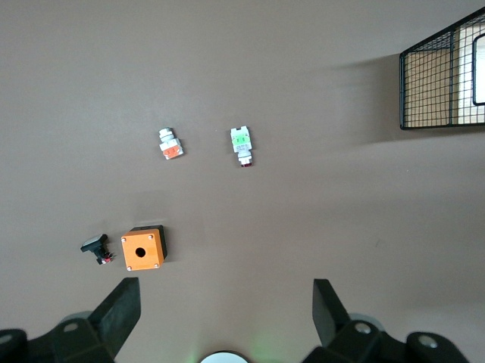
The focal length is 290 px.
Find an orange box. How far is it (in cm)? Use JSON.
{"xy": [144, 243], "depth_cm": 60.9}
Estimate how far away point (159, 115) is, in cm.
62.8
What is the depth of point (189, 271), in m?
0.684
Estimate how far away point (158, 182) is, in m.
0.651
